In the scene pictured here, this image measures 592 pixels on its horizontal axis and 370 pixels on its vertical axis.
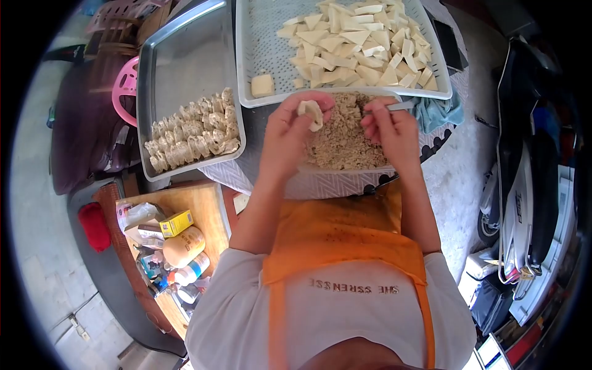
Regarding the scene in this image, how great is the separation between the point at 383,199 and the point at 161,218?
685 millimetres

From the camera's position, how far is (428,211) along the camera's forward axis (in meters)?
0.281

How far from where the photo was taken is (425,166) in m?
0.949

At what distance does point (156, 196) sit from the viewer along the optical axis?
62.4 centimetres

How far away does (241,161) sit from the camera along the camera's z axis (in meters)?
0.407

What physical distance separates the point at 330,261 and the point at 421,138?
1.160ft

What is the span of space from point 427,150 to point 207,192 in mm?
659

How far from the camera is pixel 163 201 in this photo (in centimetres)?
61.8

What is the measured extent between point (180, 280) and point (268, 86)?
64.7 cm

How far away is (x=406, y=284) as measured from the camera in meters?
0.199

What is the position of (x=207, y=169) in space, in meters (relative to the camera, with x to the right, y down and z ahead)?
(-0.223, -0.062, 0.420)

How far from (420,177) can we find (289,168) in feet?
0.660

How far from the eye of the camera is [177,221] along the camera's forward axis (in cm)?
52.2

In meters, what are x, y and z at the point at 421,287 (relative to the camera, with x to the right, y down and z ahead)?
(0.162, 0.123, 0.191)

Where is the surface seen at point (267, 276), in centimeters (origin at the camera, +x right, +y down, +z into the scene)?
(-4.0, 10.2, 21.9)

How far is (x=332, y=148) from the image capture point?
322mm

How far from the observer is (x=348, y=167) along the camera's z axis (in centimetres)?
31.7

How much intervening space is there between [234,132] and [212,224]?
38.8 centimetres
